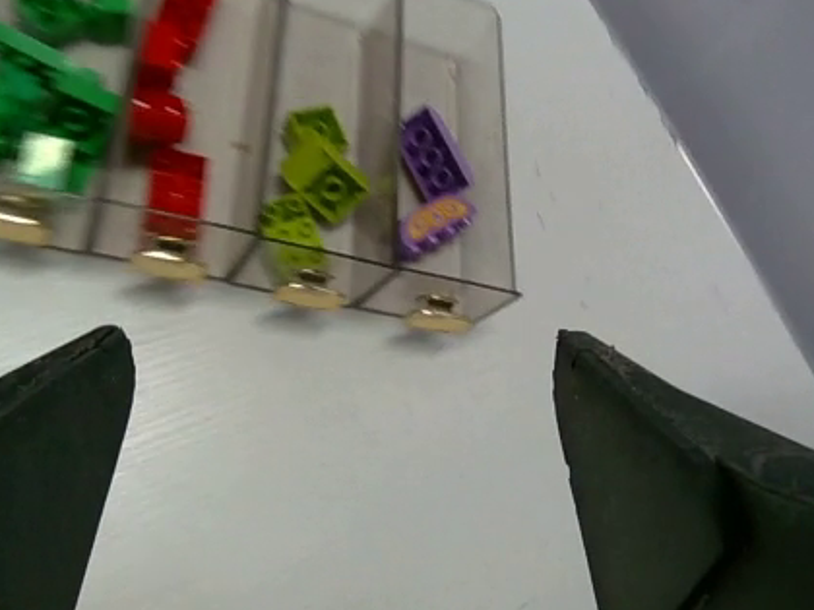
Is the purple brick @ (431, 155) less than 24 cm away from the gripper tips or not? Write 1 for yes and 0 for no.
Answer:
0
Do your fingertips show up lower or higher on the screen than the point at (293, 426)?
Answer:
higher
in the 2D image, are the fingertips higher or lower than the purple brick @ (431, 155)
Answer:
lower
